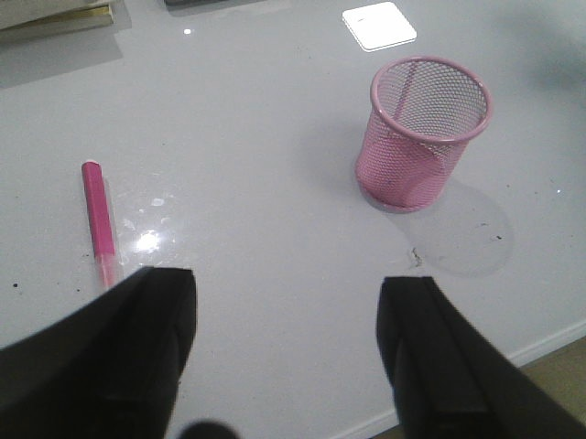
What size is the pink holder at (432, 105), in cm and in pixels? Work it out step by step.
True size ~ 12.5 cm
Opposite edges: (367, 193), (456, 64)
Apparent size = sqrt((456 - 367)**2 + (193 - 64)**2) = 157 px
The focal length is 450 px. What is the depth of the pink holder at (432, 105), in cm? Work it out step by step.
Depth = focal length * true size / apparent size = 450 * 12.5 / 157 = 35.8 cm
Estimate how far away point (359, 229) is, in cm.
38.3
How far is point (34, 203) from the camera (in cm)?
38.8
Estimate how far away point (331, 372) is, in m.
0.320
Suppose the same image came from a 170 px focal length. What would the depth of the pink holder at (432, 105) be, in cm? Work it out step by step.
Depth = focal length * true size / apparent size = 170 * 12.5 / 157 = 13.5 cm
